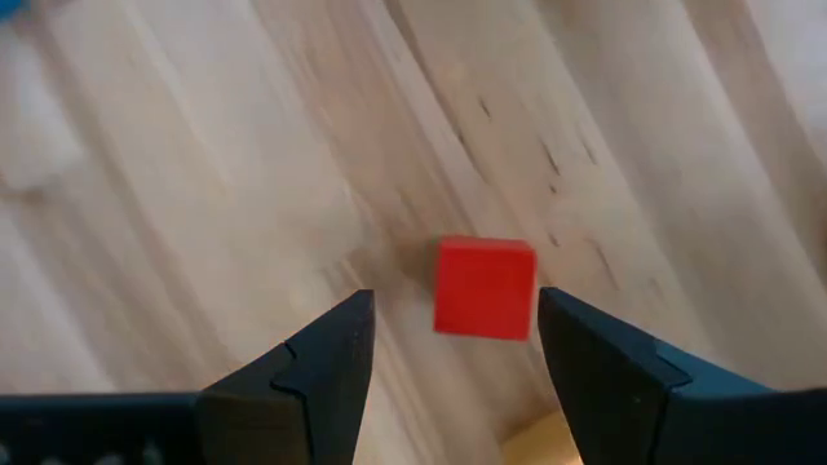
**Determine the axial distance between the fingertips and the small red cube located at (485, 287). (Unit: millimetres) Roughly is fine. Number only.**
22

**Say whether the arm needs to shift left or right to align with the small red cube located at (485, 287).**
right

